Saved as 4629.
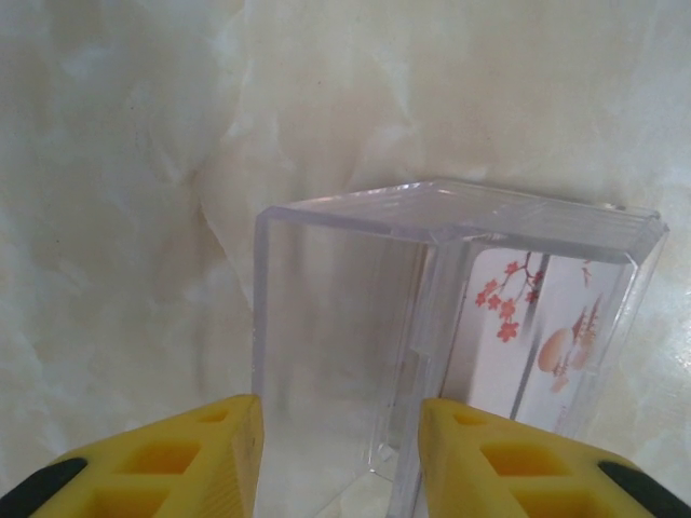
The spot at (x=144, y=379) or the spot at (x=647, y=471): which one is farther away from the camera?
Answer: spot at (x=144, y=379)
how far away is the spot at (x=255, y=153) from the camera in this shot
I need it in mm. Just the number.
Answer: 137
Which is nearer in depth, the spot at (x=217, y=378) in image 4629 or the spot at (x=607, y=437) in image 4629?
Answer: spot at (x=607, y=437) in image 4629
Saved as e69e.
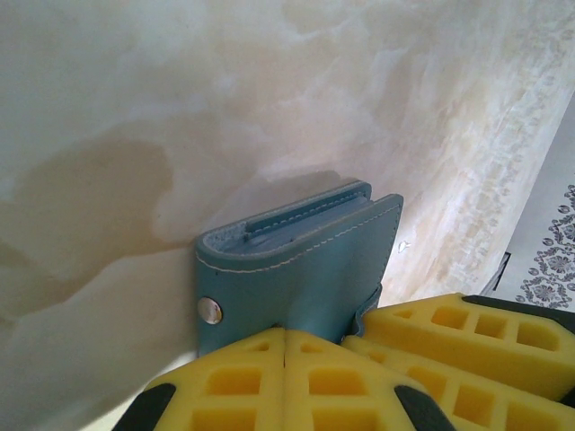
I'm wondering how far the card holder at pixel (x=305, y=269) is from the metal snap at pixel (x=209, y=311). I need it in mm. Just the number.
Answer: 25
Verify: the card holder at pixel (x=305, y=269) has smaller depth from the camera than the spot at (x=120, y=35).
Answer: nope
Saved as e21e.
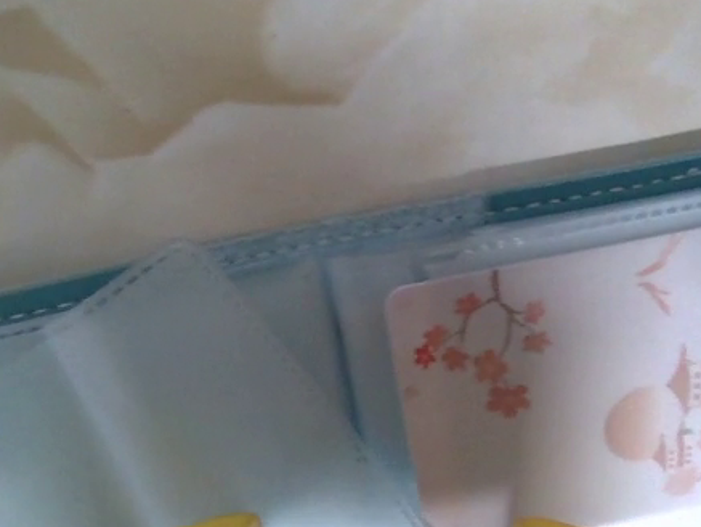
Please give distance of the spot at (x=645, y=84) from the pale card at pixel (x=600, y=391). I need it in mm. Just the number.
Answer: 45
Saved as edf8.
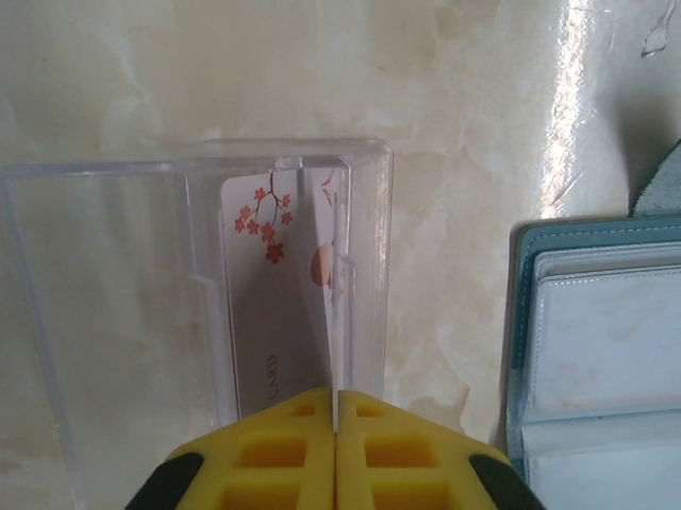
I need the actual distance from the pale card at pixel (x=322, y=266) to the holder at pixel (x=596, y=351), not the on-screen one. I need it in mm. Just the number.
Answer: 113
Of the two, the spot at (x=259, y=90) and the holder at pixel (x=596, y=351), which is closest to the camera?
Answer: spot at (x=259, y=90)
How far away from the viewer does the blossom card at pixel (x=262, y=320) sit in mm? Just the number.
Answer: 102
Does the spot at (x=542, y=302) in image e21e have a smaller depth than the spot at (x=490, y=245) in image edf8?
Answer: yep
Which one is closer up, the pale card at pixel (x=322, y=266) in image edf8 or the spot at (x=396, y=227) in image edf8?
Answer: pale card at pixel (x=322, y=266) in image edf8
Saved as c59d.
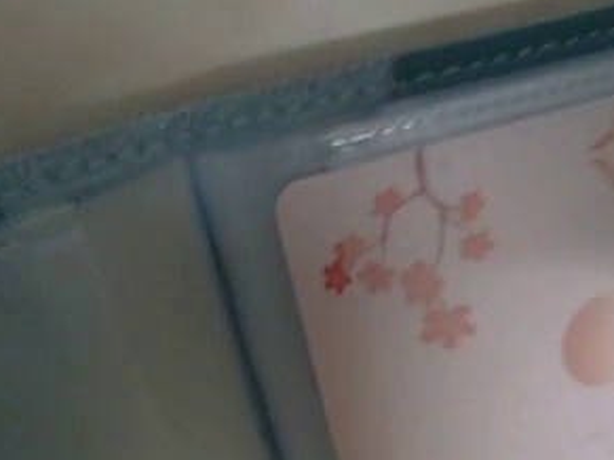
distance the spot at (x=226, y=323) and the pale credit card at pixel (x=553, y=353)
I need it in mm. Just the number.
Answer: 40
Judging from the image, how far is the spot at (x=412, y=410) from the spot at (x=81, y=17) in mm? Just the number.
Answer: 54
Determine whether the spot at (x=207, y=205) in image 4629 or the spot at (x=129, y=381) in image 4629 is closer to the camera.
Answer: spot at (x=207, y=205) in image 4629
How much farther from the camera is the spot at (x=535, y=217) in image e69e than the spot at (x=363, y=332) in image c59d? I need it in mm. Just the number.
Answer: 464
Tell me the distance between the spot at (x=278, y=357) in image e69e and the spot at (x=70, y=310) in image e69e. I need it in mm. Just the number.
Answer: 41
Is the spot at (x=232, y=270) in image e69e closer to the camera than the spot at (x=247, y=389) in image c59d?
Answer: yep
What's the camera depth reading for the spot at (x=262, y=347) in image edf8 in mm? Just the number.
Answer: 103
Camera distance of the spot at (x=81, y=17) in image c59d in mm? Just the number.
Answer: 85
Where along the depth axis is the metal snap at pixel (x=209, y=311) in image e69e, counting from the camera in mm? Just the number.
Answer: 82
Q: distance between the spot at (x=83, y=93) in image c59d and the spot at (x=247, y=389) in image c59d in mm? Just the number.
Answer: 36
